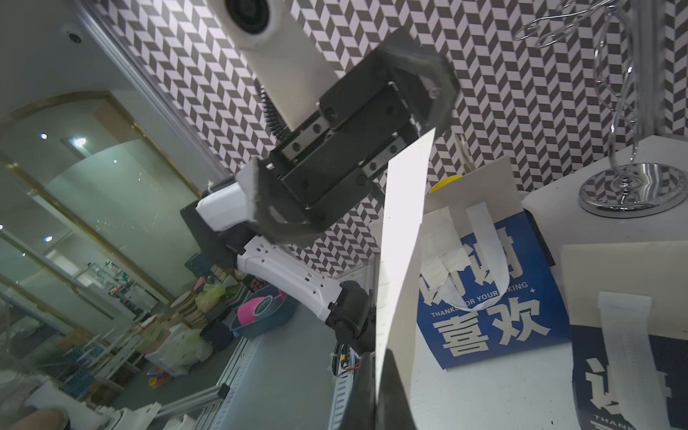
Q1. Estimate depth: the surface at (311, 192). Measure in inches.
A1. 7

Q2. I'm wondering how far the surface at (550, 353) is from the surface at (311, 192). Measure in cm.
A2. 39

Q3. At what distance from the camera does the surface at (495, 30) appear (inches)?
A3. 20

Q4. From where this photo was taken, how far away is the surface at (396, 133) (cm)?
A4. 18

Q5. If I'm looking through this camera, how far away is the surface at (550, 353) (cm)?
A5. 34

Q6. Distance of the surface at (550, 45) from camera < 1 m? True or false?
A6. true

